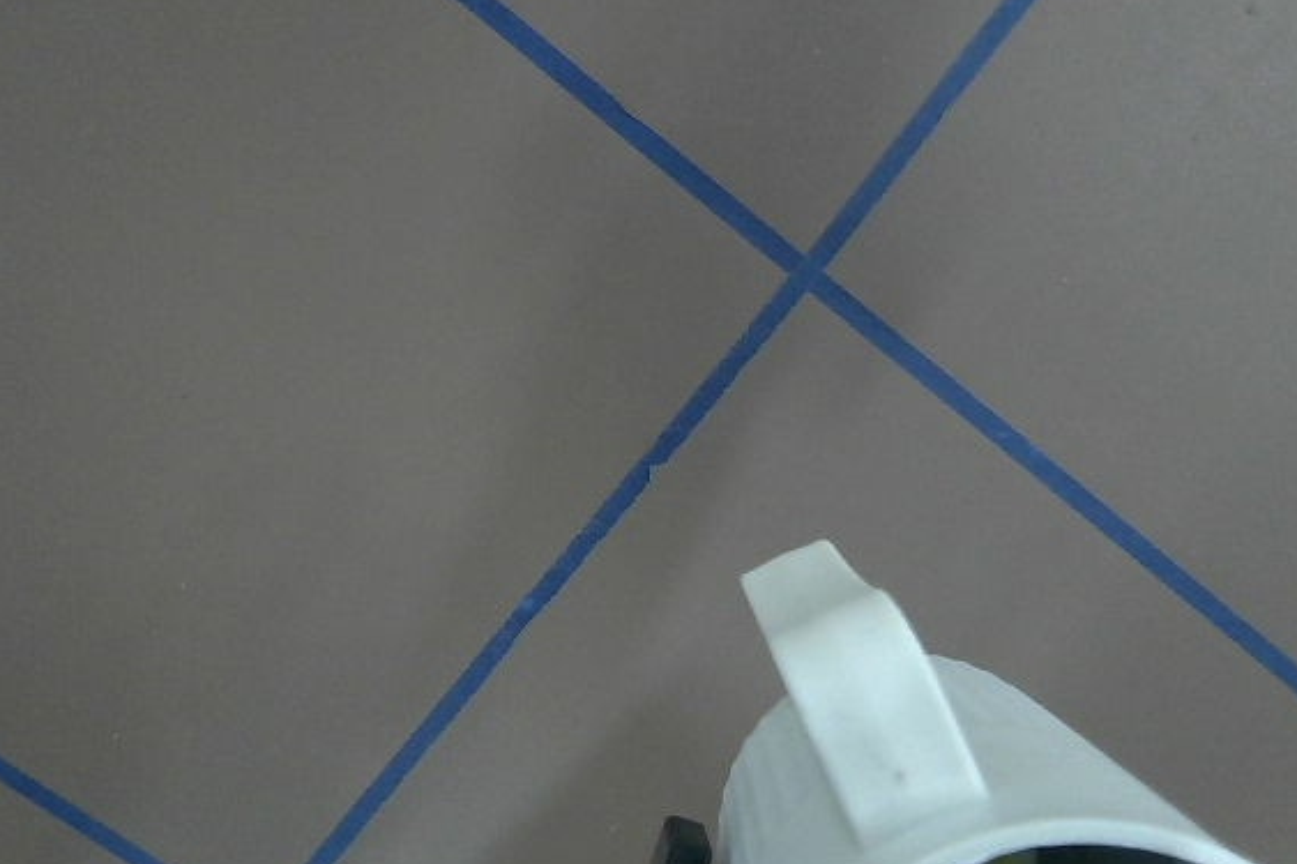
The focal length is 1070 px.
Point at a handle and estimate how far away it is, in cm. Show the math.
Pixel: (855, 669)
Edge pixels: (799, 712), (928, 655)
Apparent size = √((928 − 799)² + (712 − 655)²) = 141 px
True size ≈ 2.0 cm
Depth = focal length × true size ÷ apparent size = 1070 × 2.0 ÷ 141 = 15.2 cm
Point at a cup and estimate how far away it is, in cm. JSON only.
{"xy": [901, 770], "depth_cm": 15.0}
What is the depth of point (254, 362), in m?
0.443
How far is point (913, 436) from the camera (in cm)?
45.3
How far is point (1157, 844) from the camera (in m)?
0.147
